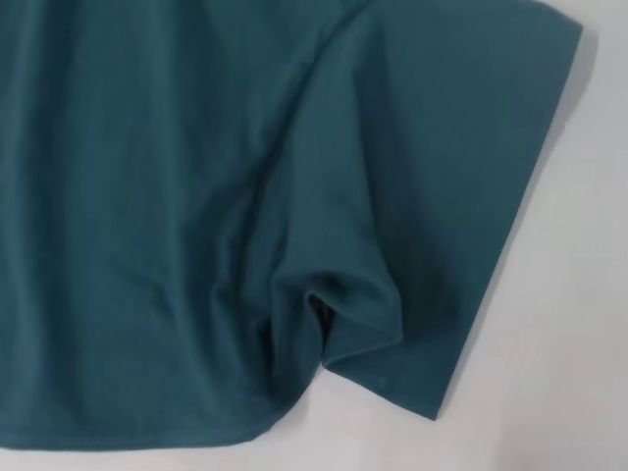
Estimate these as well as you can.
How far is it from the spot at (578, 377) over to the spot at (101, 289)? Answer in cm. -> 21.5 centimetres
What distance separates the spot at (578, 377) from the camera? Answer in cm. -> 24.9 centimetres
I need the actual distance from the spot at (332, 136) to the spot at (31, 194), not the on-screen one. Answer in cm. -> 14.8 centimetres
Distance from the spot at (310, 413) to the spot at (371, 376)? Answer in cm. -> 3.1 centimetres
